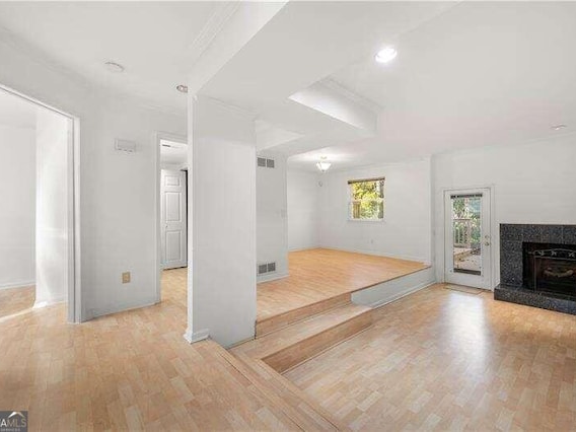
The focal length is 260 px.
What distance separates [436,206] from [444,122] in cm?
257

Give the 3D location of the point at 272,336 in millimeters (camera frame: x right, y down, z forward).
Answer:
(-172, 1311, 2798)

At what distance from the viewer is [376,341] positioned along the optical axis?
309cm

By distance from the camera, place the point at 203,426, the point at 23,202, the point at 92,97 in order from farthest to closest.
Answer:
the point at 23,202, the point at 92,97, the point at 203,426

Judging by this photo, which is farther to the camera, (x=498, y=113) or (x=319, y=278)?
(x=319, y=278)

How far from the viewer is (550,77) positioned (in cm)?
242

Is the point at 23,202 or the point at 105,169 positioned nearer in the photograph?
the point at 105,169

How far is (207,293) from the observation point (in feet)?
7.96

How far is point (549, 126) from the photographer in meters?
3.77

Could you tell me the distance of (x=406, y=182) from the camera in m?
6.34

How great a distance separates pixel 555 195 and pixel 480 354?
11.0 ft

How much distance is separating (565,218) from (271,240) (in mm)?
4891

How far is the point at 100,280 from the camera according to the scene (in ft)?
9.48

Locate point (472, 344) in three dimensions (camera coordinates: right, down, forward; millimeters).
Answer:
(2155, 1501, 2991)

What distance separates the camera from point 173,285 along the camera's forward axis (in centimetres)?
425

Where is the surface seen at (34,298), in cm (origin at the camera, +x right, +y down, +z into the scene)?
(-347, 113, 353)

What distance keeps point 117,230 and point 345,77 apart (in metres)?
3.04

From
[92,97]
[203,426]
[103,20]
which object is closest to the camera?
[203,426]

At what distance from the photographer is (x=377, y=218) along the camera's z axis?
23.4 feet

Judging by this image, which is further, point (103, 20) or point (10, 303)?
point (10, 303)

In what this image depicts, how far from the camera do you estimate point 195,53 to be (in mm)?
2141

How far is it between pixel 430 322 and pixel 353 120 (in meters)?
2.96

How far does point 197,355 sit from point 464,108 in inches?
158
